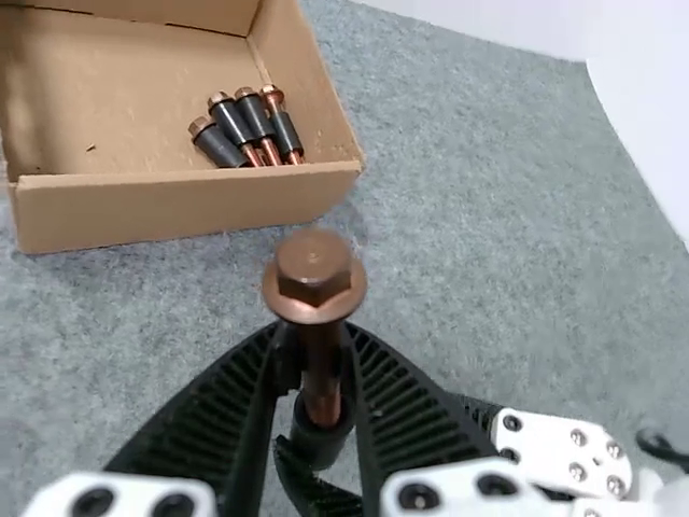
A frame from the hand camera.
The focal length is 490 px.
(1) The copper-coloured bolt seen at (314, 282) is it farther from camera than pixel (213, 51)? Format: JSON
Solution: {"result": false}
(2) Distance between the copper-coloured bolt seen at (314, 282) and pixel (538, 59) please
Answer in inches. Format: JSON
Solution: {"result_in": 26.5}
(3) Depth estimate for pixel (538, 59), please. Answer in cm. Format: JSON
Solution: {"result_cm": 65.3}
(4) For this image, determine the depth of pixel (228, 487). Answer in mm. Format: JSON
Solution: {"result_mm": 80}
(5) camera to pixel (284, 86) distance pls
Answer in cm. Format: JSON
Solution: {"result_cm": 36.8}
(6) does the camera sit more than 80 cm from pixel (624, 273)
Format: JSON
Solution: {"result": false}
